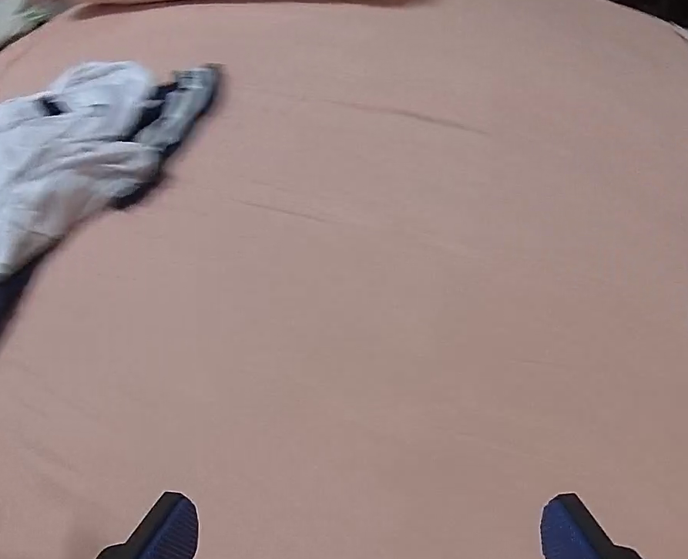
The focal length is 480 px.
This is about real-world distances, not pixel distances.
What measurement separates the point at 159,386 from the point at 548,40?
2.468ft

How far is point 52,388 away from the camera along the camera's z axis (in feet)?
0.92

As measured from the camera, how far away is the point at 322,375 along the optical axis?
0.925 ft

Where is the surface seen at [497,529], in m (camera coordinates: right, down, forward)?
(0.082, 0.131, 0.217)

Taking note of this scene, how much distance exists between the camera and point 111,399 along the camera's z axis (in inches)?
10.77

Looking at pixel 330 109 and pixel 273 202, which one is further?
pixel 330 109

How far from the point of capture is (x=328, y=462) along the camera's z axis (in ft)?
0.81

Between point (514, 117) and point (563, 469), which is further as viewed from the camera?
point (514, 117)

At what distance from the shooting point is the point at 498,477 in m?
0.24

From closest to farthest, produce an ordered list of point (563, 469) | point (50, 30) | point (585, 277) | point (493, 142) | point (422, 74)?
point (563, 469) → point (585, 277) → point (493, 142) → point (422, 74) → point (50, 30)

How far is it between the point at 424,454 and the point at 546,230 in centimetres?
21.7

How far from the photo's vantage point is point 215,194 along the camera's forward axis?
0.40 meters

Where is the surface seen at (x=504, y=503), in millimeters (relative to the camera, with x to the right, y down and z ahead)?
(88, 120, 226)

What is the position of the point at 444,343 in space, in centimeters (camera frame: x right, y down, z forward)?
(6.4, 4.0, 29.4)

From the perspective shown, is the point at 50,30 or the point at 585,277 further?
the point at 50,30

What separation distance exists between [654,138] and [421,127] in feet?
0.99

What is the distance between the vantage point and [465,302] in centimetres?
31.5

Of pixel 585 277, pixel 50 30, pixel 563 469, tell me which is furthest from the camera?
pixel 50 30

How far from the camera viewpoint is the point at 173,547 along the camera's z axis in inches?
3.52

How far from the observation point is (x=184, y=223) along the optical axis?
1.231 feet

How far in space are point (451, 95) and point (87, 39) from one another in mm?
757

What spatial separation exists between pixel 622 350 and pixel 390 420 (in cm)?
17.4

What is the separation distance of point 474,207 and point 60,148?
0.39 meters
